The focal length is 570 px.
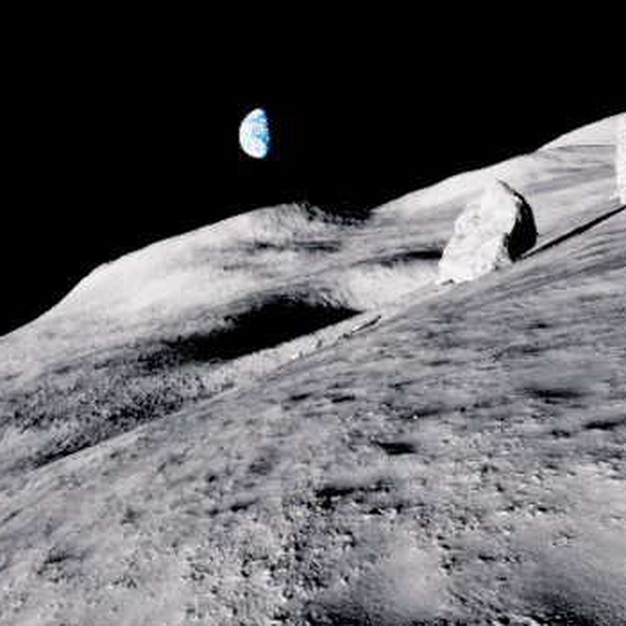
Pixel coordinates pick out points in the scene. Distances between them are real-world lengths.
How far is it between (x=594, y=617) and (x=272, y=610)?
2315mm

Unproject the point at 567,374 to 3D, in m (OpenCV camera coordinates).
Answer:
(3.25, 0.73, 7.61)

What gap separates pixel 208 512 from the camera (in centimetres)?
747

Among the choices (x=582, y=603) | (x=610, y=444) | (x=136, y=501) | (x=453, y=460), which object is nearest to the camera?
(x=582, y=603)

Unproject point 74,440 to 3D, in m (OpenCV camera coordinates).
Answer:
(-25.40, 13.15, 62.43)

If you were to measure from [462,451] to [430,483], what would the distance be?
669mm

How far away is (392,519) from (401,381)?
17.1 ft

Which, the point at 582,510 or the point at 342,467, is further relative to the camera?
the point at 342,467

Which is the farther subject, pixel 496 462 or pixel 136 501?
pixel 136 501

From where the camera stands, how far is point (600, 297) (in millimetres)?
11376

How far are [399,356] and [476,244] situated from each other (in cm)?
2706

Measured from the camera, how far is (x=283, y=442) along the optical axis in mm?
9527

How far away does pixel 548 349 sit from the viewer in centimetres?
913

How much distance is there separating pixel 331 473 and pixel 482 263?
3117cm

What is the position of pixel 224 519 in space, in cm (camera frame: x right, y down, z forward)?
(-103, 233, 698)

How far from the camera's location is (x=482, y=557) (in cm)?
446

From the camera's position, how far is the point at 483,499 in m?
5.23

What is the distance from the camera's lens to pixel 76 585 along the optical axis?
680cm

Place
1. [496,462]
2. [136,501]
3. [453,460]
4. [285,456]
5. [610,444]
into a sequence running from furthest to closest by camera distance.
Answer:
1. [136,501]
2. [285,456]
3. [453,460]
4. [496,462]
5. [610,444]

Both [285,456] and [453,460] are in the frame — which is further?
[285,456]

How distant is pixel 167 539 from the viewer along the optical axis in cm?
710

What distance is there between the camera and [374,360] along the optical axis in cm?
1410

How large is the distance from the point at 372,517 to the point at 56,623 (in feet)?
10.8
